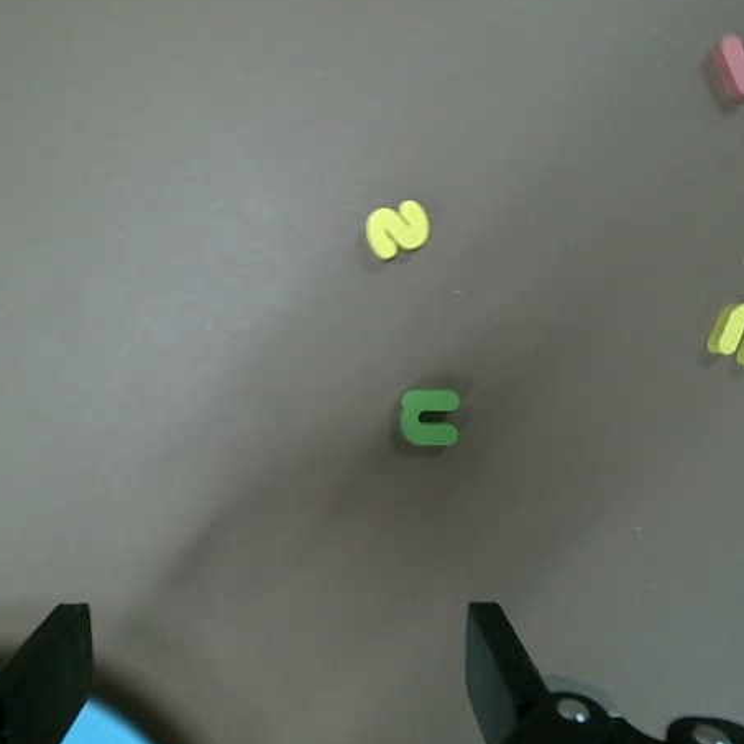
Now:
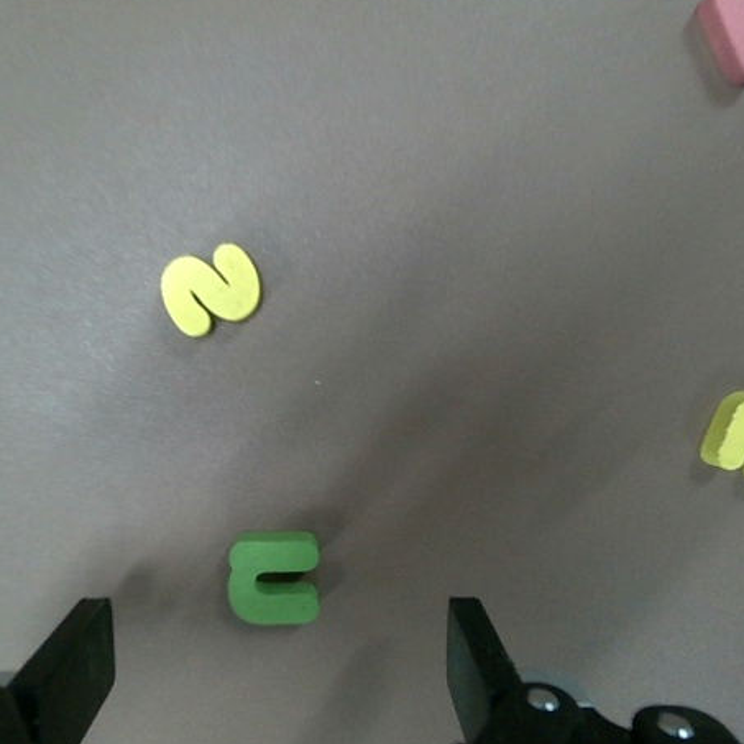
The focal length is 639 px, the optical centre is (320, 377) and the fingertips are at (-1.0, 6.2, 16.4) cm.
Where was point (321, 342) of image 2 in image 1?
[462, 265]
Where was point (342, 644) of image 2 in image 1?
[471, 463]
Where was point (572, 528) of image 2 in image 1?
[621, 392]
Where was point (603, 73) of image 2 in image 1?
[648, 94]
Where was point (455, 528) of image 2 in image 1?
[545, 390]
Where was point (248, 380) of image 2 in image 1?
[415, 288]
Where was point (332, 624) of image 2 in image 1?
[466, 448]
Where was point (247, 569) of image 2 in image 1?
[413, 408]
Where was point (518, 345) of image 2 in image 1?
[587, 271]
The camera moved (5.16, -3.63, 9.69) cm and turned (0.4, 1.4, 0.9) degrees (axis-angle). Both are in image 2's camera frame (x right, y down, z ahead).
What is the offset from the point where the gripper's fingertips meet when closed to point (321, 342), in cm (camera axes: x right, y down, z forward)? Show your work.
In image 1: (462, 265)
Lens distortion: small
Without the rotation = (462, 265) rotated by (-0.4, -1.4, -0.9) degrees = (444, 268)
Parallax in x = 444 - 321 = 123 px
Pixels from centre = 444 - 320 = 124 px
Depth = (focal length * move right - pixels from centre * move ahead) / parallax = (639 * 5.16 - 124 * 9.69) / 123 = (3297.24 - 1201.56) / 123 = 2095.68 / 123 = 17.0 cm
Right of the camera = (x - centre x) * depth / focal length = (321 - 320) * 17.0 / 639 = 0.0 cm
Down from the camera = (y - centre y) * depth / focal length = (342 - 377) * 17.0 / 639 = -0.9 cm
Offset = (right, down, depth) - fingertips = (0.0, -0.9, 17.0) - (-1.0, 6.2, 16.4) = (1.0, -7.1, 0.6) cm
Between the fingers? no
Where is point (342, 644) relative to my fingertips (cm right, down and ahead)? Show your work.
In image 1: (471, 463)
Lens distortion: small
Without the rotation = (471, 463) rotated by (-0.4, -1.4, -0.9) degrees = (456, 465)
Parallax in y = 465 - 644 = -179 px
Pixels from centre = 465 - 377 = 88 px
Depth = (focal length * move down - pixels from centre * move ahead) / parallax = (639 * (-3.63) - 88 * 9.69) / (-179) = (-2319.57 - 852.72) / (-179) = -3172.29 / (-179) = 17.7 cm
Right of the camera = (x - centre x) * depth / focal length = (342 - 320) * 17.7 / 639 = 0.6 cm
Down from the camera = (y - centre y) * depth / focal length = (644 - 377) * 17.7 / 639 = 7.4 cm
Offset = (right, down, depth) - fingertips = (0.6, 7.4, 17.7) - (-1.0, 6.2, 16.4) = (1.6, 1.2, 1.3) cm
Between the fingers? maybe
